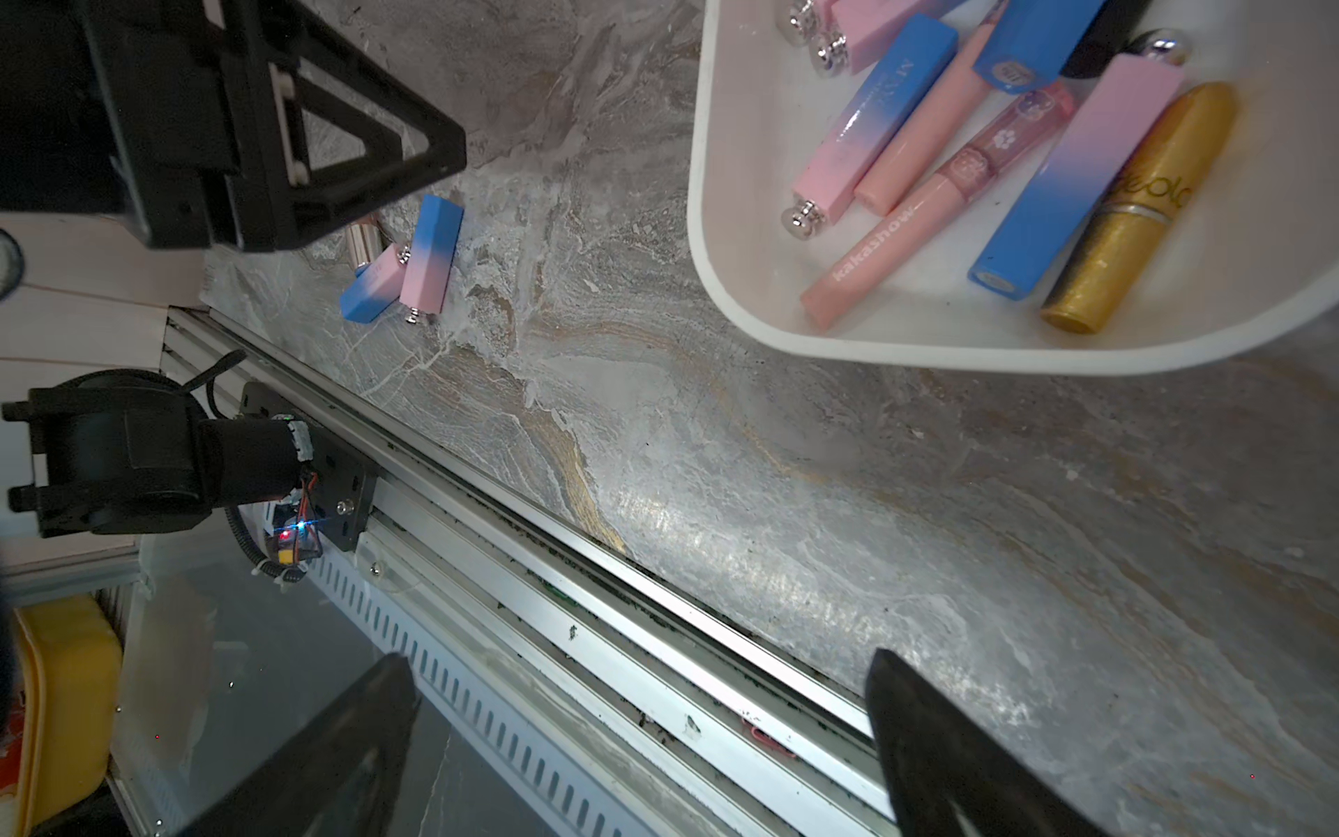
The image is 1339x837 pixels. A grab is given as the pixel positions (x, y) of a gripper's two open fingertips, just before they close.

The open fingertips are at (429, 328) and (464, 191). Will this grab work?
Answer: Yes

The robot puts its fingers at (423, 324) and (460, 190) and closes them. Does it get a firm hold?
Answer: Yes

